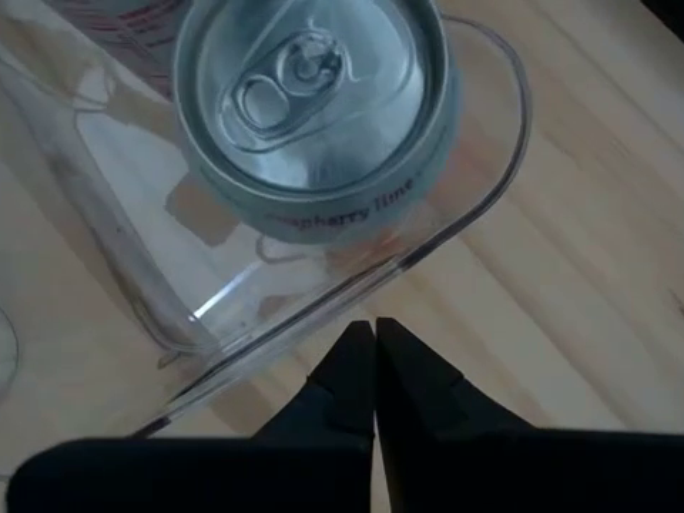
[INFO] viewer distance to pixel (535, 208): 21.3 cm.
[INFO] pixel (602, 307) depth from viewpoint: 20.9 cm.
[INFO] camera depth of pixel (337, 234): 10.5 cm.
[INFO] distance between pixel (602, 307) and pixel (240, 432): 17.2 cm.
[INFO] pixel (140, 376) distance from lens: 21.5 cm.
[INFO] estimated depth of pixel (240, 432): 21.2 cm.
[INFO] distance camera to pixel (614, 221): 21.1 cm.
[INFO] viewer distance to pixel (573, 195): 21.2 cm.
